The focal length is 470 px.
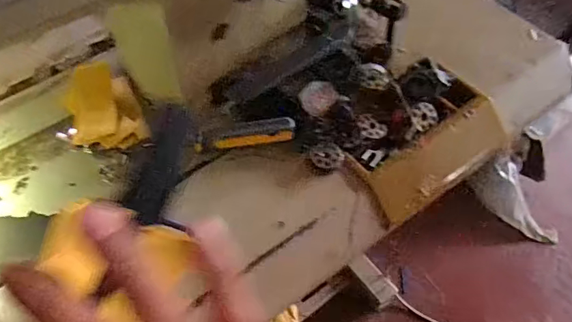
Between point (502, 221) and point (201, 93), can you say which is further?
point (502, 221)

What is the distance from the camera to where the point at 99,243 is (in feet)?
0.50

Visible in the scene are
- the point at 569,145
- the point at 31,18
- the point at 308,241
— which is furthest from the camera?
the point at 569,145

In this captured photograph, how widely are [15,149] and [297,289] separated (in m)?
0.27

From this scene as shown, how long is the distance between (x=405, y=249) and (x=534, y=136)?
44.3cm

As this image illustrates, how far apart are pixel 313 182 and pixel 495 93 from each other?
0.658 ft

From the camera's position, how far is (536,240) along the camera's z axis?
1.21 m

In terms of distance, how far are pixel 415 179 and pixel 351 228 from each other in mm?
71

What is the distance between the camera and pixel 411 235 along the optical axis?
114.5 centimetres

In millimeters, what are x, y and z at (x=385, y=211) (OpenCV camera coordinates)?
(80, 41, 386)

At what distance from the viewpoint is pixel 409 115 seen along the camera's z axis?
0.41 meters

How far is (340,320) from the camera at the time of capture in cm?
102.7

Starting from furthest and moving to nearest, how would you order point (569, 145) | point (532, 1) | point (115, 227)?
point (569, 145) → point (532, 1) → point (115, 227)

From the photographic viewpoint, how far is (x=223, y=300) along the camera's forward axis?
178mm

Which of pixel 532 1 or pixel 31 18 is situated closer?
pixel 31 18

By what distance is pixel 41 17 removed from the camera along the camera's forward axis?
10.06 inches

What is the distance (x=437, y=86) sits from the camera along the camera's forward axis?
420mm

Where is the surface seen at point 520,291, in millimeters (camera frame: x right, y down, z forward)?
(563, 316, 1171)

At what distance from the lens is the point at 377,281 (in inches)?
42.02

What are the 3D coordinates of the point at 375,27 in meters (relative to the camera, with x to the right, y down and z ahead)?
(0.086, -0.130, 0.468)

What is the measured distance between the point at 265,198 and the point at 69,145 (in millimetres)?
175

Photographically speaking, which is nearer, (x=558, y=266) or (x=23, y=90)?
(x=23, y=90)

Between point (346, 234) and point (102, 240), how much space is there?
24.4 centimetres
